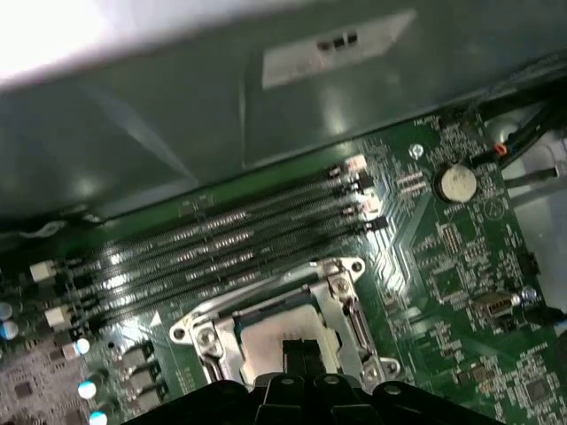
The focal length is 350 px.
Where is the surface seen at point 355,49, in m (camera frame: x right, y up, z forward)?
(0.015, 0.035, 0.073)

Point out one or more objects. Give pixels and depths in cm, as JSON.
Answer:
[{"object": "flat silver-grey cpu", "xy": [267, 335], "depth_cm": 16.7}, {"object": "thin silver metal cpu cover", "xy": [341, 305], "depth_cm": 17.4}, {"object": "green circuit board", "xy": [461, 275], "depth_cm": 18.8}]

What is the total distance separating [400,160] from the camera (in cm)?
18.6

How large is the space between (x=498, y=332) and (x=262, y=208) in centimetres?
14.5

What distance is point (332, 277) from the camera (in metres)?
0.174

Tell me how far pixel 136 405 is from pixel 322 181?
0.460 ft

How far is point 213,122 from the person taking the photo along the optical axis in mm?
90

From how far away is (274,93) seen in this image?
8.3 centimetres

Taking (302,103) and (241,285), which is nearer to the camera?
(302,103)

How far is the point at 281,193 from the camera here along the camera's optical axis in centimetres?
17.6

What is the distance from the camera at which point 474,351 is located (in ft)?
0.615

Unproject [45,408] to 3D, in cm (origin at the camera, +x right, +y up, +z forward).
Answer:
(-11.0, -9.0, 16.2)

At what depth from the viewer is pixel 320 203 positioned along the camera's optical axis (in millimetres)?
178

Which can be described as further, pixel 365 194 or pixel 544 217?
pixel 544 217

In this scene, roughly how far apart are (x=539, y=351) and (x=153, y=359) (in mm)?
205

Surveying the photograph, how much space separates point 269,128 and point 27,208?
0.278 feet

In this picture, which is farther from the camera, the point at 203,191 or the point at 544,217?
the point at 544,217

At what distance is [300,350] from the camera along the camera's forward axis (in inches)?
5.82
